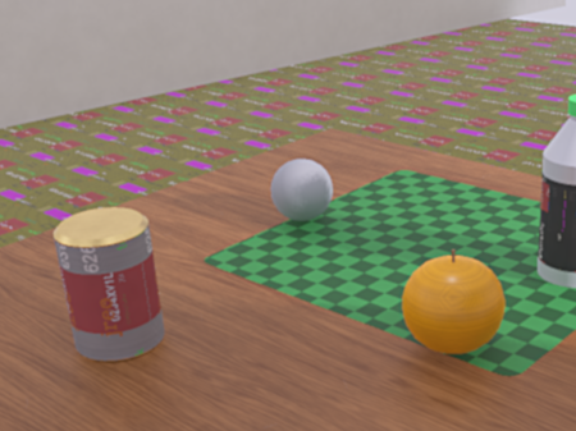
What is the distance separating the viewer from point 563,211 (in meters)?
0.797

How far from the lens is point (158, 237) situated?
3.262 ft

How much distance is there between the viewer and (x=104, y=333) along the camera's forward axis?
2.434ft

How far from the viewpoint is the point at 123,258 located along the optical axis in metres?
0.724

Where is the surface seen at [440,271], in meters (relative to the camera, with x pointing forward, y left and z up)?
(0.704, -0.118, -0.043)

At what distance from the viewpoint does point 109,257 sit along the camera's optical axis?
2.357 feet

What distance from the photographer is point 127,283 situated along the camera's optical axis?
73.2 centimetres

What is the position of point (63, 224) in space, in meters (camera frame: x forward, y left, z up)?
(0.748, 0.178, -0.008)

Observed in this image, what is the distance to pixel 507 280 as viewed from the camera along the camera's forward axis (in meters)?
0.841

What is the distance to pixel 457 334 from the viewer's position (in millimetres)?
692

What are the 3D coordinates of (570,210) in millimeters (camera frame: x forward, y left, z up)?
(794, -246, 5)

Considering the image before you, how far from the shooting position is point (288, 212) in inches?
38.73
